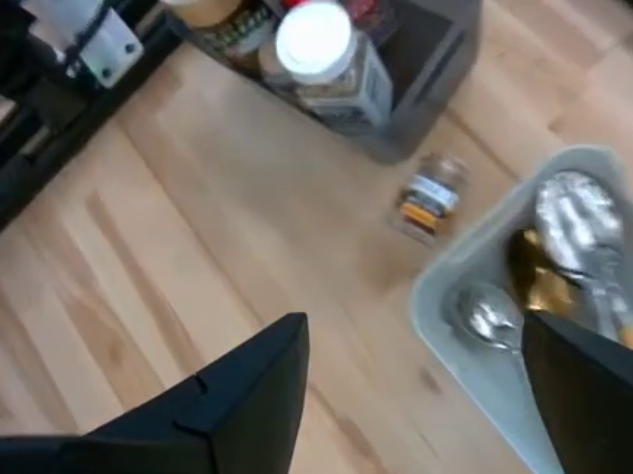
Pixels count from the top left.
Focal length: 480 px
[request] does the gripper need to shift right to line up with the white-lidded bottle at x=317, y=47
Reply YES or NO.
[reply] NO
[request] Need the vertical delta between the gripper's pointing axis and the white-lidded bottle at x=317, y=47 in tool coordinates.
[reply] 0.071 m up
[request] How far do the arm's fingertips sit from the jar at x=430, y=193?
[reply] approx. 0.211 m
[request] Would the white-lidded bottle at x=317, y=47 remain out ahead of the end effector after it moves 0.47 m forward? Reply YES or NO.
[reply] NO
